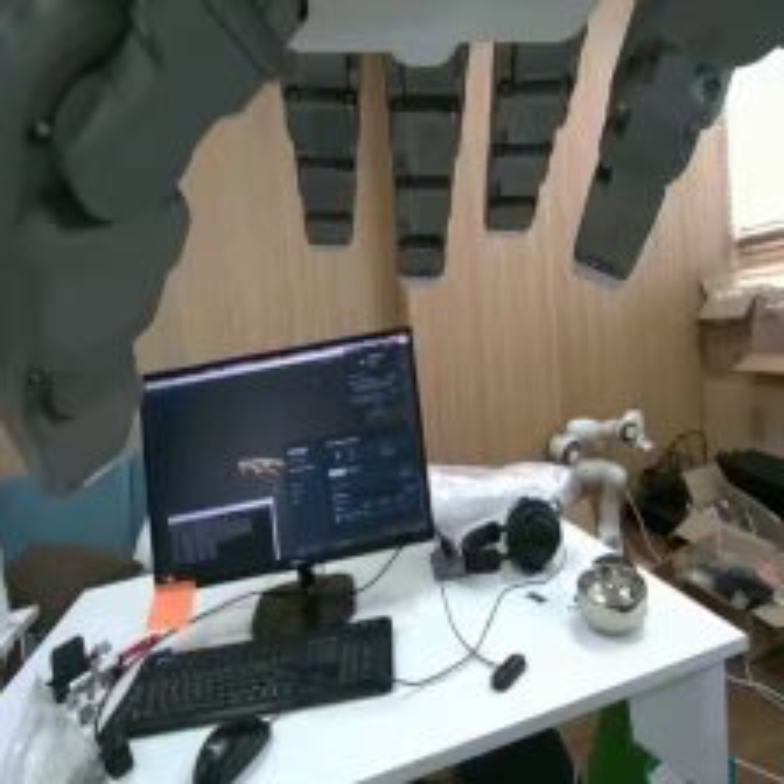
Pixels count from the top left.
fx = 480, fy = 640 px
depth to the white desk at (523, 649) - 76.6 centimetres.
depth of the keyboard at (264, 673) - 77.1 centimetres.
the monitor at (292, 460) max extent - 52.6 centimetres.
the monitor at (292, 460) depth (from camera) - 93.3 centimetres.
camera depth of the round metal pot at (610, 596) - 77.3 centimetres.
